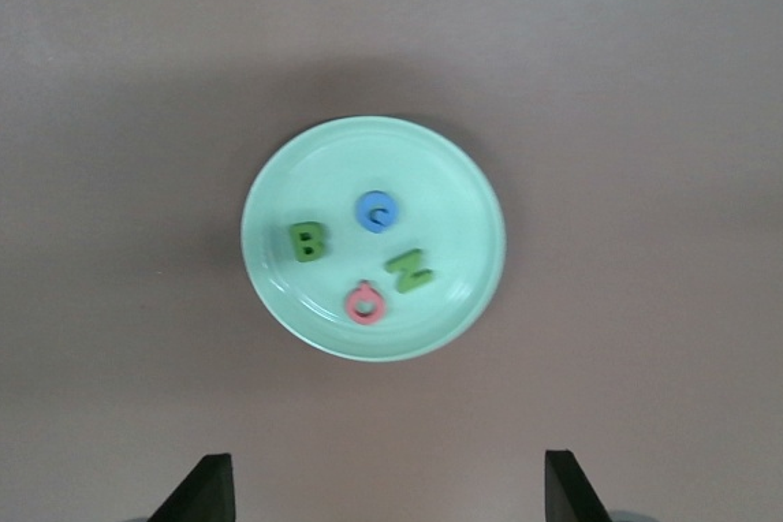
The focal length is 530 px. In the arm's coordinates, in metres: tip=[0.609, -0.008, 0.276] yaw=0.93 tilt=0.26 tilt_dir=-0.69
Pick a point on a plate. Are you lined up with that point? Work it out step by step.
Plate: pixel (299, 168)
Going straight down, the gripper lands at: (410, 217)
Gap right in the image: about -0.082 m
Gap up in the image: about 0.040 m
Image right, in the arm's axes = (cos(yaw), sin(yaw)) = (cos(0.93), sin(0.93)) = (0.598, 0.802)
Image up, in the arm's axes = (-sin(yaw), cos(yaw)) = (-0.802, 0.598)
Move = gap right * image right + gap up * image up = -0.082 * (0.598, 0.802) + 0.040 * (-0.802, 0.598) = (-0.081, -0.042) m
New position = tip + move = (0.609, -0.008) + (-0.081, -0.042) = (0.528, -0.050) m
Length of the move = sqrt((-0.081)^2 + (-0.042)^2) = 0.091 m
Lined up (within 0.02 m)? 0.091 >= 0.02, so no
